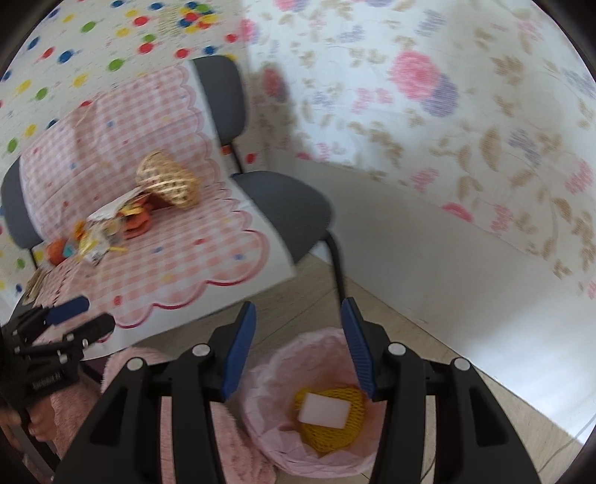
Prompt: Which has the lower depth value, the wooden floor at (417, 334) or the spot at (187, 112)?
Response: the spot at (187, 112)

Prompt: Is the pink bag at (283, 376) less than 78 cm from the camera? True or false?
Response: true

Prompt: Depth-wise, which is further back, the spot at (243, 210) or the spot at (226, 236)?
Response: the spot at (243, 210)

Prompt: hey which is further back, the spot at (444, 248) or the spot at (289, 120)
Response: the spot at (289, 120)

